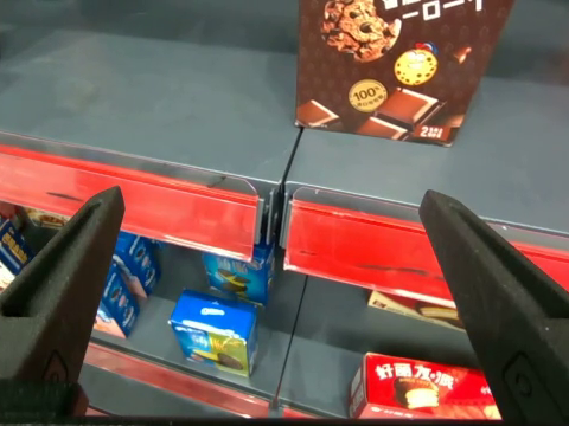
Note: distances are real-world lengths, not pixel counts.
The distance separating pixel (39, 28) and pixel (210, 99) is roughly 20.8 centimeters.
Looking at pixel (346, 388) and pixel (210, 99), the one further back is pixel (346, 388).
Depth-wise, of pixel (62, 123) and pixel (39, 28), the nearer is pixel (62, 123).
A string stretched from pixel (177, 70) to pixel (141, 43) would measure 5.8 centimeters.
